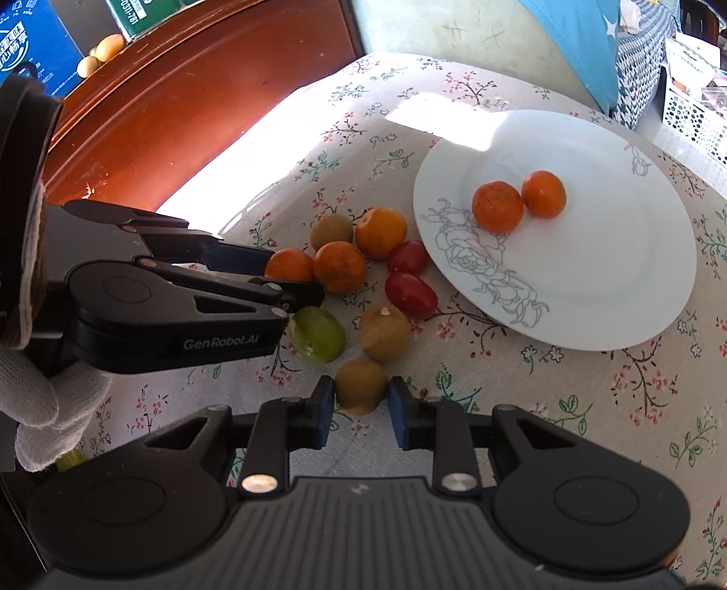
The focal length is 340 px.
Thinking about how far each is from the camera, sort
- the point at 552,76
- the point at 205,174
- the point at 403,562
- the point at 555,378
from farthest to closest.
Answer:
the point at 205,174, the point at 552,76, the point at 555,378, the point at 403,562

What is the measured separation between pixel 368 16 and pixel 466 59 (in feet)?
0.49

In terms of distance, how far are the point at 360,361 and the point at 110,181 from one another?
319 mm

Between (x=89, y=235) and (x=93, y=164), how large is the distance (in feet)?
0.73

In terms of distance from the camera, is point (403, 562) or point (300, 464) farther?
point (300, 464)

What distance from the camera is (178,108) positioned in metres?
0.27

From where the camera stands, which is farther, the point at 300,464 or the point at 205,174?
the point at 205,174

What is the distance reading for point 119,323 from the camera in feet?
0.25

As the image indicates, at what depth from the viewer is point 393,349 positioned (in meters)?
0.16

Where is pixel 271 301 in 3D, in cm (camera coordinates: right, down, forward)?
(-4.0, -0.2, 15.1)

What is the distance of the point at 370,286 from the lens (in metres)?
0.20

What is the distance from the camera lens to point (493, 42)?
0.25 meters

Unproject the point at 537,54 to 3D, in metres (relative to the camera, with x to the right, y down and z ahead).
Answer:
(0.171, -0.241, 0.223)

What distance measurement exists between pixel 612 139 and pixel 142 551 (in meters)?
0.33

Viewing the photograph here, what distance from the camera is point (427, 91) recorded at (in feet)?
0.94

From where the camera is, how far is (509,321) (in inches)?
6.18

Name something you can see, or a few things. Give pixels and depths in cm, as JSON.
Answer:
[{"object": "brown fruit", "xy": [361, 385], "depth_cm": 13.5}]

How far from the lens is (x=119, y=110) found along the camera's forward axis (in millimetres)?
223
